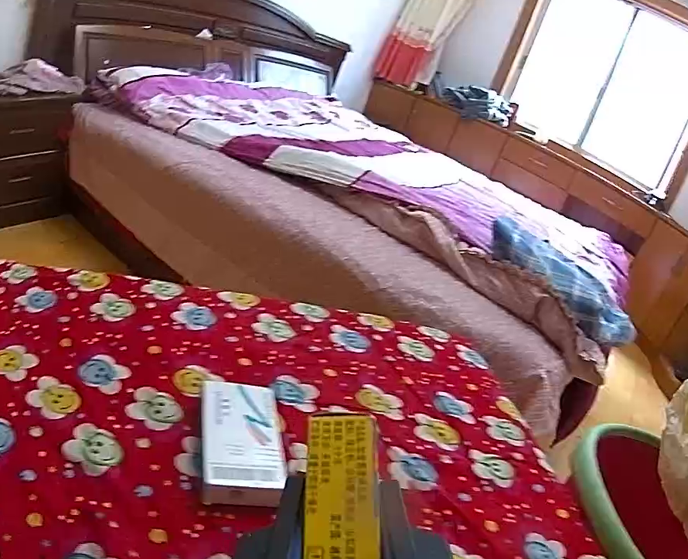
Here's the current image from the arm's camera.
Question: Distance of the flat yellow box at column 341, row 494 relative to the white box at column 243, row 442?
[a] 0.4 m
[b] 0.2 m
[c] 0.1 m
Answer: b

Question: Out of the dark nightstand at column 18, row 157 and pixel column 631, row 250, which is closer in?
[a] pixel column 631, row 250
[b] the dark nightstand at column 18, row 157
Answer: b

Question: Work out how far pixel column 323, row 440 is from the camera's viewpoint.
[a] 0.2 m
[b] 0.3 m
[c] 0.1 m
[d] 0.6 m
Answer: c

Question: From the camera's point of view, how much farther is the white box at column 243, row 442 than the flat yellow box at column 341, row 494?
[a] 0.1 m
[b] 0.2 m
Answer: b

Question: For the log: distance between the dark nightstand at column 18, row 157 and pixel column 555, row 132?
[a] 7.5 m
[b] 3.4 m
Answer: b

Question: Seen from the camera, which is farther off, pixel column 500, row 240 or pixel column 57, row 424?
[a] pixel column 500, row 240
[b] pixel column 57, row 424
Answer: a

